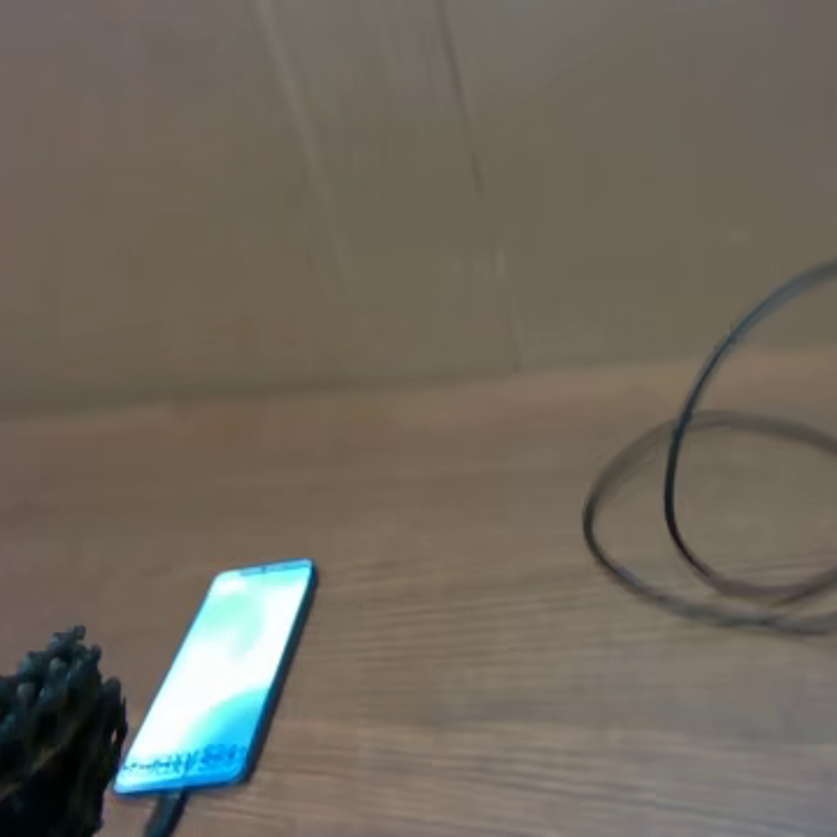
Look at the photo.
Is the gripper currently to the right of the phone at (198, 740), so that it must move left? Yes
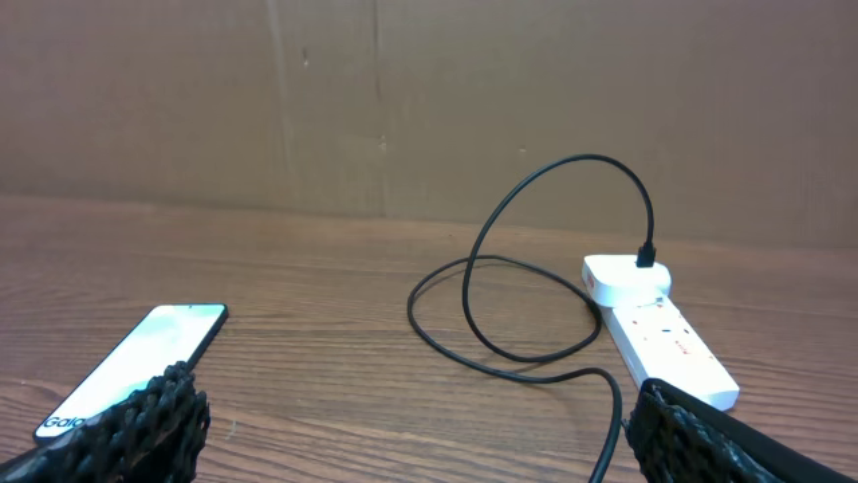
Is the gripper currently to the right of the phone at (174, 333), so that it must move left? Yes
